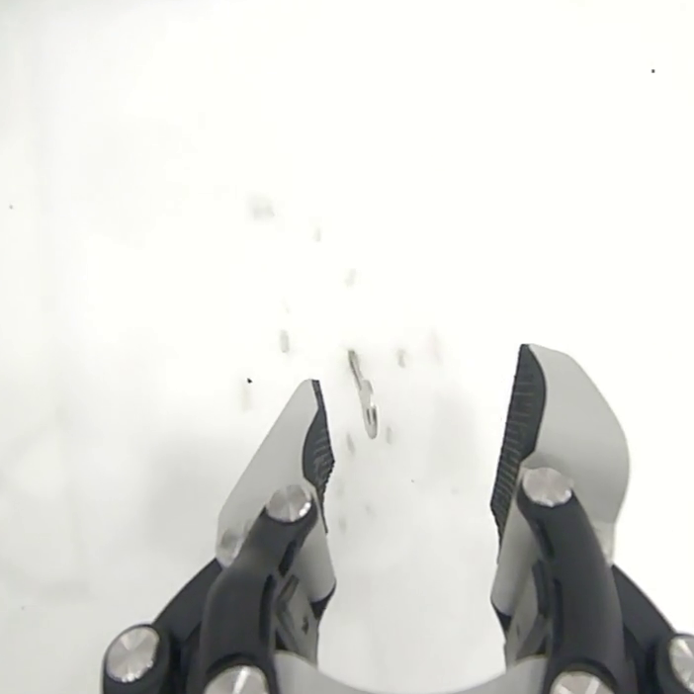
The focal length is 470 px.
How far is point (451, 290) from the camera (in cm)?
17.9
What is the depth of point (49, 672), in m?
0.146
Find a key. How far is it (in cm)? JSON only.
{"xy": [363, 392], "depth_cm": 17.0}
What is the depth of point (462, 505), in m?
0.168
